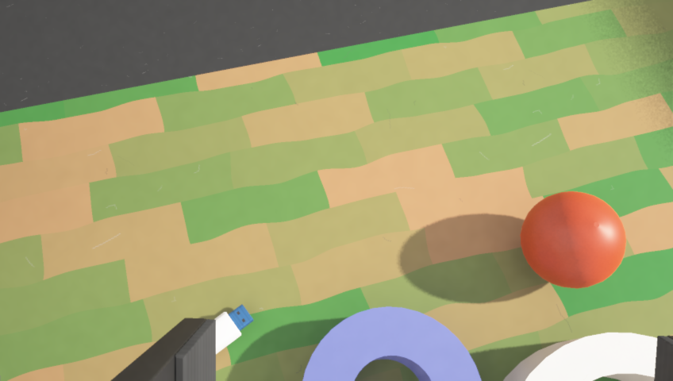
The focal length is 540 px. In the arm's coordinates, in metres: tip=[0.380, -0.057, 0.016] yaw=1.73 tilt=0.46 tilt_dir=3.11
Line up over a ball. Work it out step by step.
Ball: at (573, 240)
Where the gripper would land: (379, 376)
Offset right in the picture ≈ 0.069 m
Offset up in the picture ≈ 0.051 m
Picture right, in the arm's axes = (cos(yaw), sin(yaw)) = (cos(1.73), sin(1.73)) = (-0.159, 0.987)
Picture up, in the arm's axes = (-sin(yaw), cos(yaw)) = (-0.987, -0.159)
Move = offset right × picture right + offset up × picture up = 0.069 × (-0.159, 0.987) + 0.051 × (-0.987, -0.159) = (-0.061, 0.060) m
Target = tip + move = (0.380, -0.057) + (-0.061, 0.060) = (0.319, 0.003) m
Length of the move = √((-0.061)² + 0.060²) = 0.086 m
Lined up already (within 0.02 m)? 0.086 ≥ 0.02, so no
